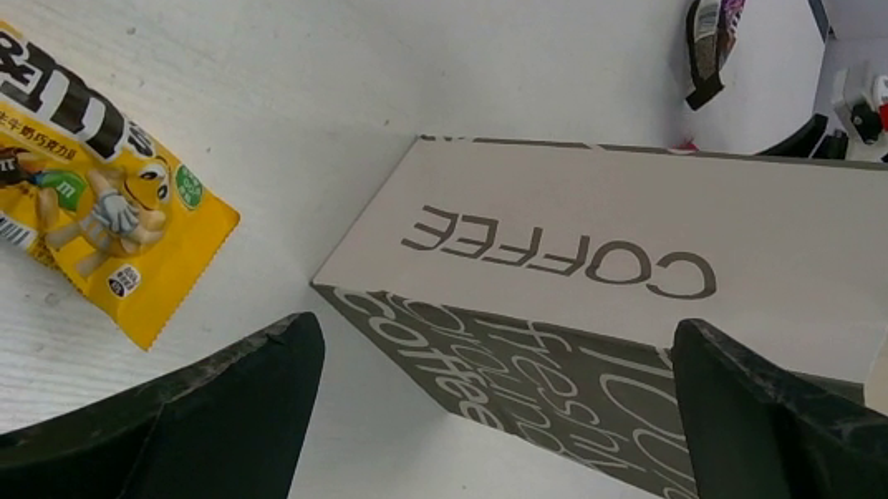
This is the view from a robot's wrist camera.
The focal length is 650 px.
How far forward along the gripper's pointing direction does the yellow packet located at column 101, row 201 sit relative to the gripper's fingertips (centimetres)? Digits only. 5.9
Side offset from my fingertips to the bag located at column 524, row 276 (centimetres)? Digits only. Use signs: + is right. 0.7
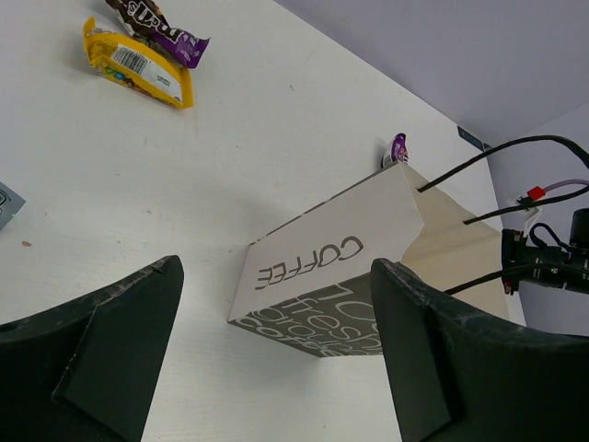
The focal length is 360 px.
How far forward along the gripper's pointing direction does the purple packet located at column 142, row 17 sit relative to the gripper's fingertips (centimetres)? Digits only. 36.1
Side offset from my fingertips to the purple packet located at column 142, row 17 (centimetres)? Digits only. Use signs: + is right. -16.4
